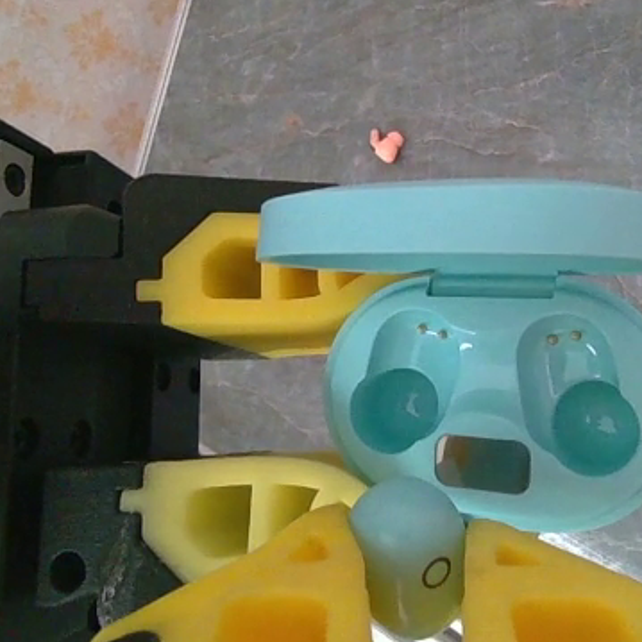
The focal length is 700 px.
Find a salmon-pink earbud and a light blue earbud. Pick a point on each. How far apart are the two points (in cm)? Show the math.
Salmon-pink earbud: pixel (387, 143), depth ≈ 49.3 cm
Light blue earbud: pixel (405, 526), depth ≈ 8.2 cm
Difference in the image plane ≈ 13.3 cm
Depth difference = 49.3 - 8.2 = 41.1 cm
Total distance = sqrt(difference in the image plane^2 + depth difference^2) = sqrt(13.3^2 + 41.1^2) = 43.2 cm
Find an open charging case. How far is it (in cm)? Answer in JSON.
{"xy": [501, 387], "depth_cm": 11.2}
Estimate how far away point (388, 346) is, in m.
0.119
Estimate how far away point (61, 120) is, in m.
0.676
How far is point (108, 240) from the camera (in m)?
0.114
